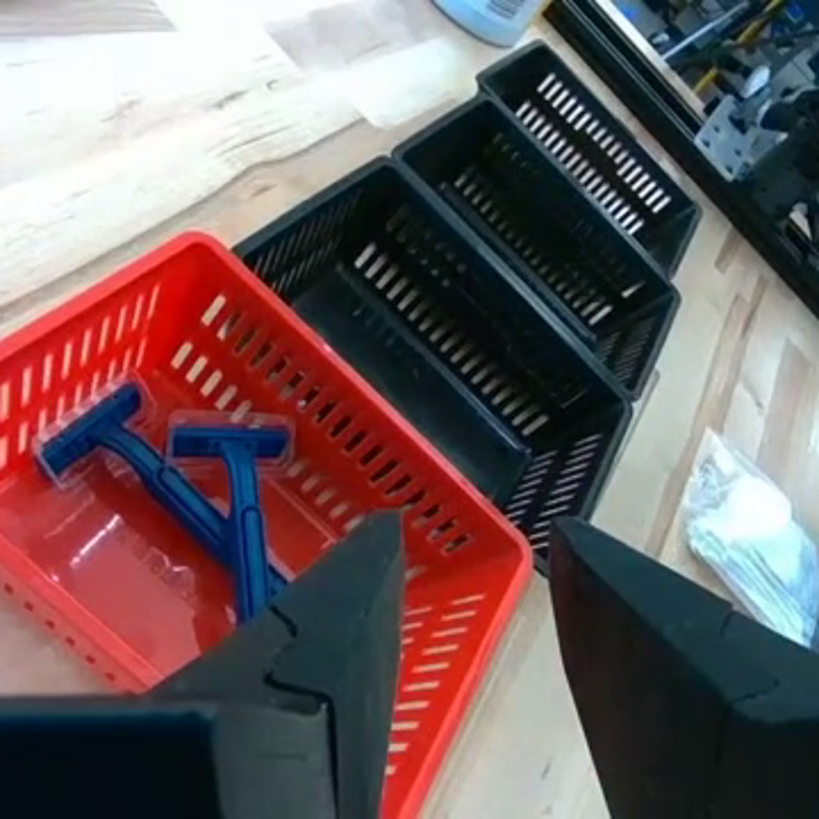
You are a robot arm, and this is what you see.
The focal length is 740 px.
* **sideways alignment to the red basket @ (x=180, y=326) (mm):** 87 to the left
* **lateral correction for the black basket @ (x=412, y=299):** left
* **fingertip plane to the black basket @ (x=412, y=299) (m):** 0.24
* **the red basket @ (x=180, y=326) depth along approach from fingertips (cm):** 14
